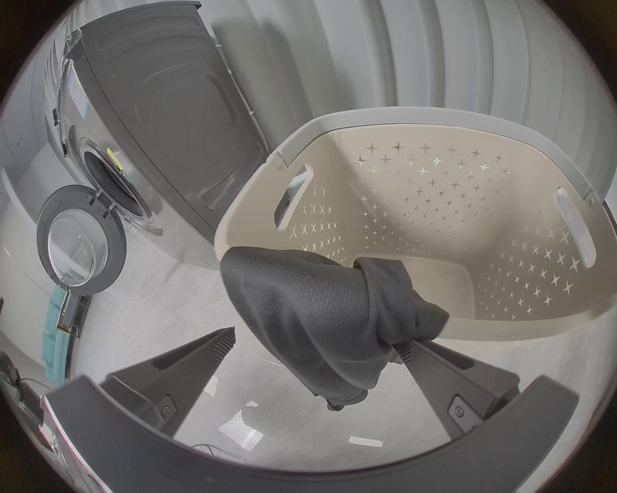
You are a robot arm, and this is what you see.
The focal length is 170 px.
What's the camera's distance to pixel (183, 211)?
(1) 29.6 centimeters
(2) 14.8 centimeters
1
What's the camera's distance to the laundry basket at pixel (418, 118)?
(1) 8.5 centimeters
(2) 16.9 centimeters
2
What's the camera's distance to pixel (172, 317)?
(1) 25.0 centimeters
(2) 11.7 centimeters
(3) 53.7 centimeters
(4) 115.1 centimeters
3
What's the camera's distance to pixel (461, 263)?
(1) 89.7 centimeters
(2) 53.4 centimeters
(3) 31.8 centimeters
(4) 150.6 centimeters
3
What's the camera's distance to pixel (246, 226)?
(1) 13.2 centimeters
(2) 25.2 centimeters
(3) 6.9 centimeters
1
